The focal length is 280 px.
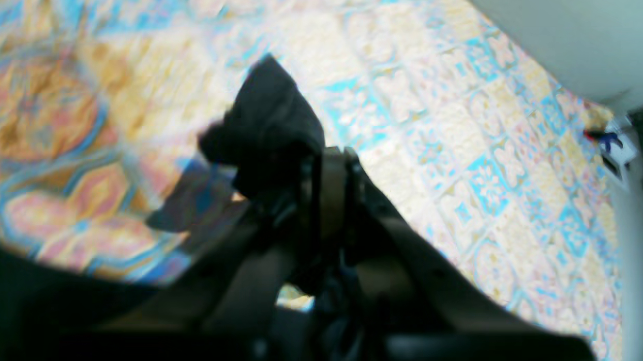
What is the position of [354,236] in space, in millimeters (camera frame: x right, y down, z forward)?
(11, 19, 97)

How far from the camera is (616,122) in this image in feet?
2.347

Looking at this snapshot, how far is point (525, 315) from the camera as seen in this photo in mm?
371

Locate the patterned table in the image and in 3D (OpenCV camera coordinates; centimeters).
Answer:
(458, 122), at (20.5, -8.7, 41.6)

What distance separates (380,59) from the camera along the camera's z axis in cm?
37.2

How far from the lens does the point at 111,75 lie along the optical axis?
213 millimetres

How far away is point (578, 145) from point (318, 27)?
67.8cm

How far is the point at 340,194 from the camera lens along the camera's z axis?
98 millimetres

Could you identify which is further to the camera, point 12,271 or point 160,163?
point 160,163

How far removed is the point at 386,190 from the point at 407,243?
24.1 centimetres

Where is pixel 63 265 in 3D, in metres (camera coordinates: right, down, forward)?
(-0.154, 0.051, 0.170)

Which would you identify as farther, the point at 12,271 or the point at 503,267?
the point at 503,267

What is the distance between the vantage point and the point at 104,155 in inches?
7.71

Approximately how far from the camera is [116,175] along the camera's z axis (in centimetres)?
19.6

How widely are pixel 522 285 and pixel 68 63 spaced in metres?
0.549

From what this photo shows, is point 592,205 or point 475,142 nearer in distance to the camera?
point 475,142

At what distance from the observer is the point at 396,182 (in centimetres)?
32.0

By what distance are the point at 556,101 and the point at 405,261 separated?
2.643ft
